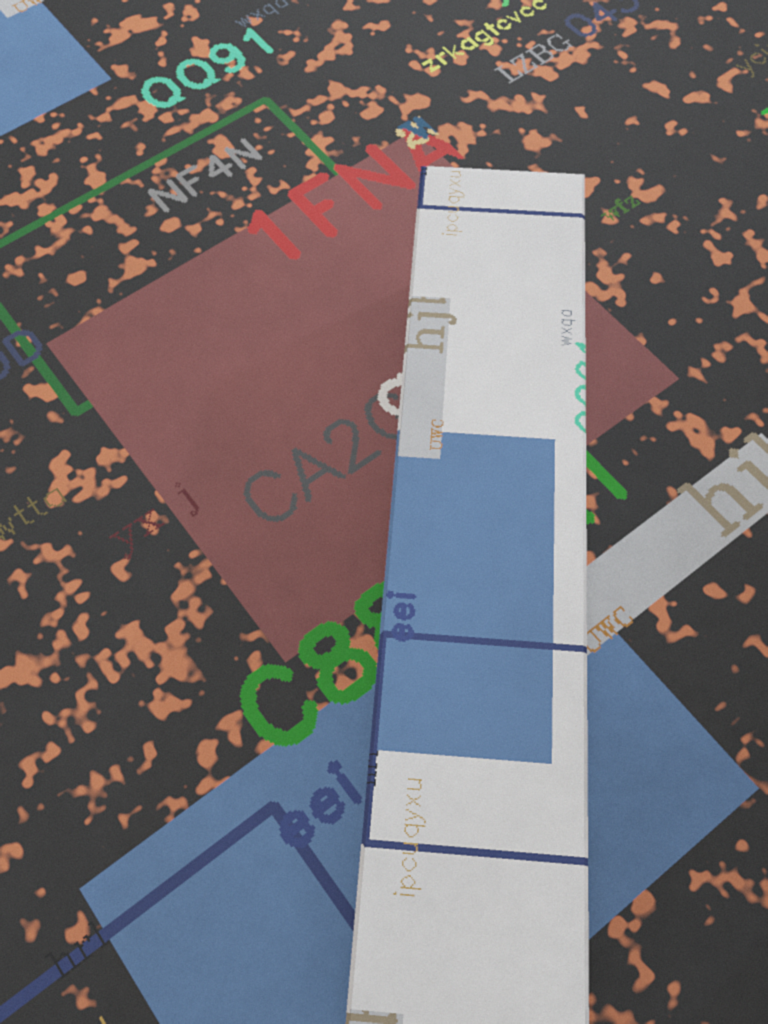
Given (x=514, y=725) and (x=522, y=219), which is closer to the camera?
(x=514, y=725)

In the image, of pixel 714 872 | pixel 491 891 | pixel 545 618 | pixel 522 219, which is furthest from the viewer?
pixel 522 219

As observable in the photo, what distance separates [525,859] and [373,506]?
0.360 ft

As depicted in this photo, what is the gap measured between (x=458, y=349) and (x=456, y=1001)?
135mm

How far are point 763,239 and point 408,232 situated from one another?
0.352ft

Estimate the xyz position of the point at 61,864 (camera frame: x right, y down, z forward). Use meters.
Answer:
(-0.073, 0.080, 0.230)

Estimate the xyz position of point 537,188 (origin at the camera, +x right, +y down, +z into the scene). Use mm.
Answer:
(39, -81, 254)

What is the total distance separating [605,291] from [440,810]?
17.2 centimetres

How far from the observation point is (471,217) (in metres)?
0.250

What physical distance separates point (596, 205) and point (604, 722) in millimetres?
161

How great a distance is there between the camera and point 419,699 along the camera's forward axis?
0.198m

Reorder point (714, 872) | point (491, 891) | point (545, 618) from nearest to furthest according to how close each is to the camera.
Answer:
point (491, 891) < point (545, 618) < point (714, 872)

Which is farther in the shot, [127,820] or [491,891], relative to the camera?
[127,820]

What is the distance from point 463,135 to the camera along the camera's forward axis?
325 millimetres

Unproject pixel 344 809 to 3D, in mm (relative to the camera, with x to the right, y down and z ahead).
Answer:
(-9, 69, 234)

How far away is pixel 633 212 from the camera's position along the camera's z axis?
311 mm

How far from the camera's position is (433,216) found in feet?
0.821

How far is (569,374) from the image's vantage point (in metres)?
0.230

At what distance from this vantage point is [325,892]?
0.744 ft

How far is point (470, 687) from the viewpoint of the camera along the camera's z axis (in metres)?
0.198

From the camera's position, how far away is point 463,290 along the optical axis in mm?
240

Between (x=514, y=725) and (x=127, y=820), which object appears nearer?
(x=514, y=725)
